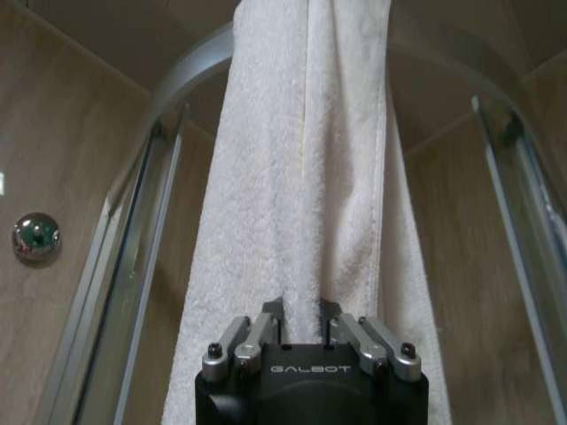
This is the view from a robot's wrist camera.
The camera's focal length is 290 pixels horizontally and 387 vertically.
From where this photo was taken, how far away is the spot at pixel (449, 203), in mm? Roughly is fine. Write numbers in words. nine hundred seventy-two millimetres
Could you estimate how far the spot at pixel (30, 290) is from the camera, in mm? Roughly is fine. Write numbers in words. seven hundred eight millimetres
Report the depth value at the spot at pixel (159, 291). [mm] Roughly is fine. Write numbers in words. nine hundred fourteen millimetres
Say whether the spot at pixel (187, 191) is located less than 600 millimetres from the camera that shot this. Answer yes or no. no
